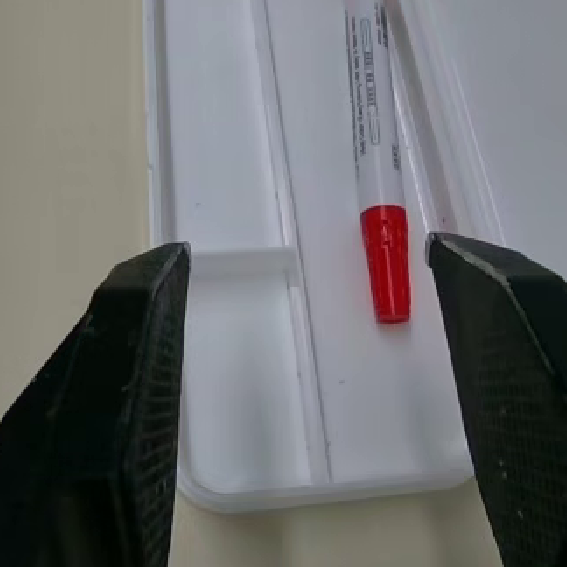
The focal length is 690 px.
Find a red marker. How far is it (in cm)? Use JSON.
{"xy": [368, 32], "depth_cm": 23.0}
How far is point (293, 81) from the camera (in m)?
0.229
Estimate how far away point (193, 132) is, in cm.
21.8
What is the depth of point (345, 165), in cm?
21.7
